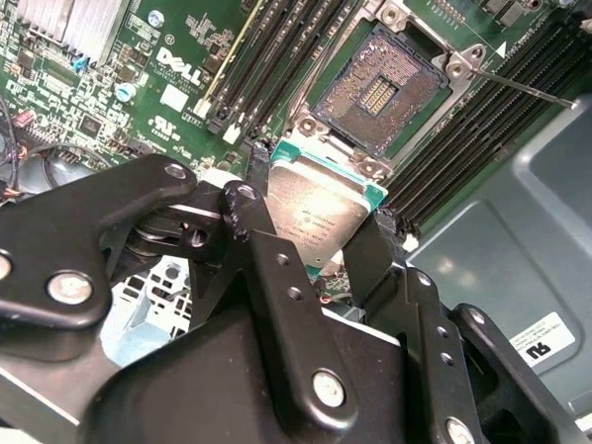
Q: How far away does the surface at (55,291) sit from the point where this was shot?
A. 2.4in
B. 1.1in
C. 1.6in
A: A
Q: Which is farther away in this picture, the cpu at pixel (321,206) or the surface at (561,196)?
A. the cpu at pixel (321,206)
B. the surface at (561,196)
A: B
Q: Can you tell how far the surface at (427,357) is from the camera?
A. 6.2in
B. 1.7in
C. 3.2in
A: C
